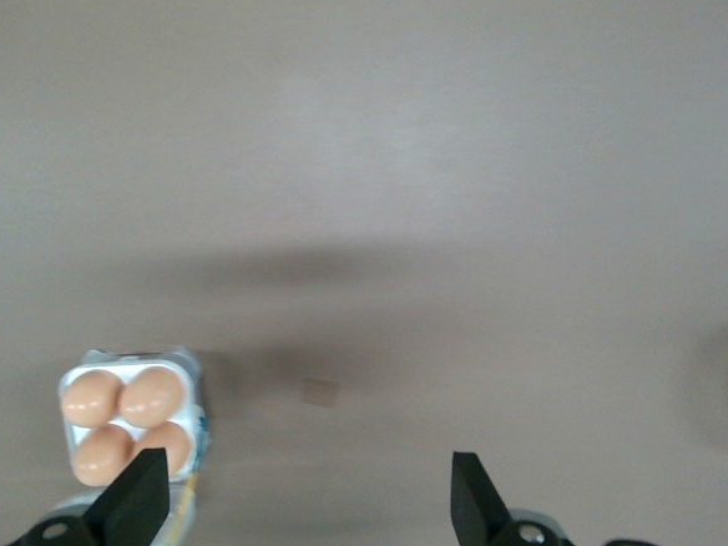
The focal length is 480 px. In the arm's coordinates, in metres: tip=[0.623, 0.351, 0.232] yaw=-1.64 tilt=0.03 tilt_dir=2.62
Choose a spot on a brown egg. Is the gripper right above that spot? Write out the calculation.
Brown egg: at (152, 397)
Where the gripper would land: (333, 319)
Gap right in the picture ≈ -0.133 m
Gap up in the picture ≈ -0.047 m
Picture right, in the arm's axes = (cos(yaw), sin(yaw)) = (cos(-1.64), sin(-1.64)) = (-0.069, -0.998)
Picture up, in the arm's axes = (-sin(yaw), cos(yaw)) = (0.998, -0.069)
Move = gap right * picture right + gap up * picture up = -0.133 * (-0.069, -0.998) + (-0.047) * (0.998, -0.069) = (-0.038, 0.136) m
New position = tip + move = (0.623, 0.351) + (-0.038, 0.136) = (0.585, 0.487) m
Distance to move = sqrt((-0.038)^2 + 0.136^2) = 0.141 m
Lined up (within 0.02 m)? 0.141 >= 0.02, so no
